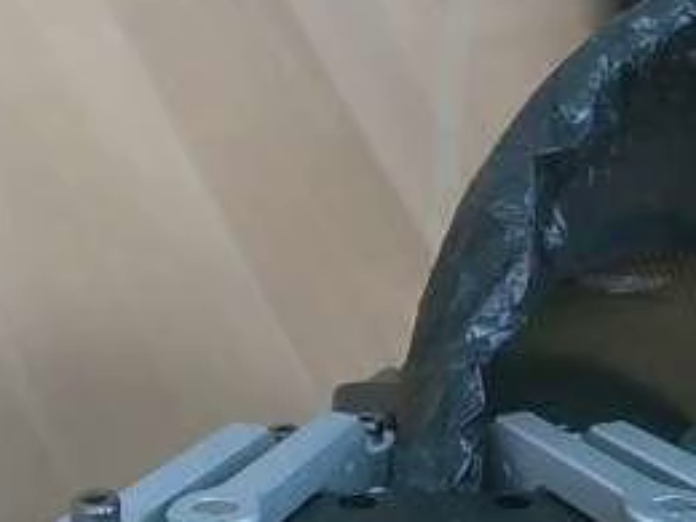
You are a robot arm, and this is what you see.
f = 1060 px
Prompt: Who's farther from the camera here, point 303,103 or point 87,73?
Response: point 303,103

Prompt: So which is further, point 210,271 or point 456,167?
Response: point 456,167

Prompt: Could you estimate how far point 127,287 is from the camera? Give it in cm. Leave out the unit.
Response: 52.1

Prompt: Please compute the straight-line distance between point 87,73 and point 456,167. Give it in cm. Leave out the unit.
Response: 26.3

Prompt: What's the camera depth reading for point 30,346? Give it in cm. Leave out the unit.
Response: 47.0

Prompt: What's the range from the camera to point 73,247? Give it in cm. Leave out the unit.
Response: 51.1

